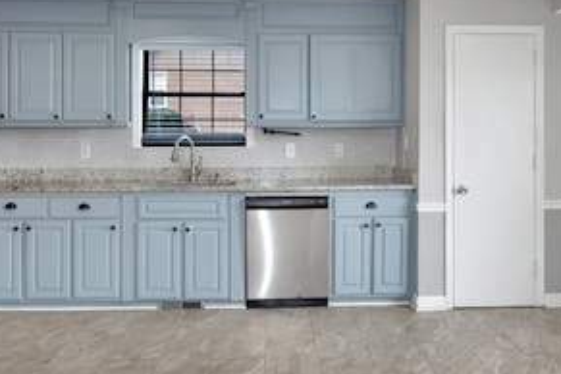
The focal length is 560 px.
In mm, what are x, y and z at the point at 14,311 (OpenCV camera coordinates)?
(-2015, 934, 4359)

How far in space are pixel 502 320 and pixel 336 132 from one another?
6.59 feet

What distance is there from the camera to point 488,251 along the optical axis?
432cm

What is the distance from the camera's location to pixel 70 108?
4.56 metres

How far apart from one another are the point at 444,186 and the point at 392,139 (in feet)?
2.65

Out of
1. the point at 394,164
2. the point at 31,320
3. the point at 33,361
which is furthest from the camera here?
the point at 394,164

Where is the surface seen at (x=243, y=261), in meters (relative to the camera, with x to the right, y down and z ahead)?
(-0.28, 0.57, 4.37)

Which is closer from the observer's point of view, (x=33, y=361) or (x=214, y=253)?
(x=33, y=361)

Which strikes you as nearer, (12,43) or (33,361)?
(33,361)

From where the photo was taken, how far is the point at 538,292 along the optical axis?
14.2 ft

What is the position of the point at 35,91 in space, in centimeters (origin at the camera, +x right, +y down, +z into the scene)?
(-198, -78, 453)

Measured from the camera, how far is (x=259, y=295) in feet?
14.4

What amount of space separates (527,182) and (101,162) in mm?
3538

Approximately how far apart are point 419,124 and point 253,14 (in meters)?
1.61

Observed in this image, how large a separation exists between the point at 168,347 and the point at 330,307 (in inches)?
53.4

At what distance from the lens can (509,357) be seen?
3.38 metres

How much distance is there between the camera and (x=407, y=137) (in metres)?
4.53

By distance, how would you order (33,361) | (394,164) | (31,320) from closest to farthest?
1. (33,361)
2. (31,320)
3. (394,164)

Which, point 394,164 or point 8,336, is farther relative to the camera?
point 394,164

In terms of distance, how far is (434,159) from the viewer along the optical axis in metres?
4.23

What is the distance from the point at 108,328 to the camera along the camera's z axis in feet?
13.0

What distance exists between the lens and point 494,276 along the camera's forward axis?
4.33 m

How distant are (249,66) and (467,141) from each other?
1.84 meters
